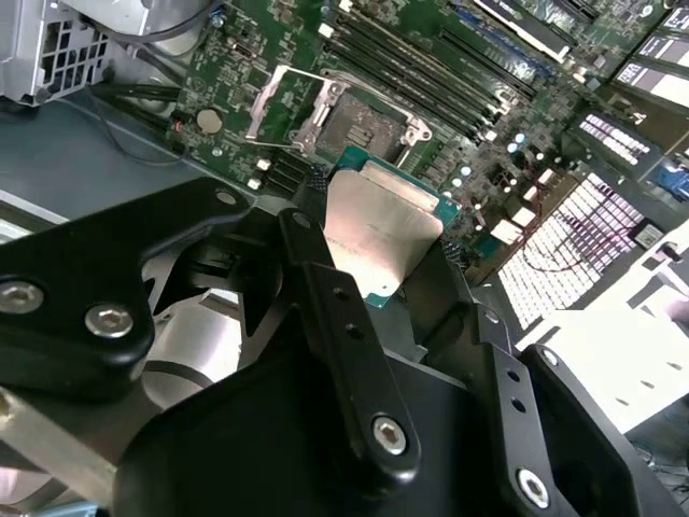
Camera distance of the surface at <423, 311>? Measure in inches. Round it. Spell it out.
five inches
How far away does the surface at <390, 106> sit from the point where this was shot? Measure in inches. Round it. Spell it out.
thirteen inches
Give the 3D distance separating the surface at <657, 170> and the surface at <51, 234>. Measure in inches. Round it. Spell it out.
twelve inches
Where along the depth axis is the surface at <229, 285>, counting from the camera? Measure in inches. Round it. Spell it out.
four inches
What's the distance to the surface at <218, 344> from the camera position? Measure in inches. Round it. Spell it out.
seventeen inches
Please report the distance between the lens and the surface at <618, 64>. Measure in inches. Round it. Spell it out.
thirteen inches
Camera-to-surface at <657, 170> range? Measure in inches. Round it. Spell it out.
ten inches
Straight-line distance, the surface at <229, 285> to the surface at <618, 64>? Measure in inches. Round it. Spell it out.
fourteen inches
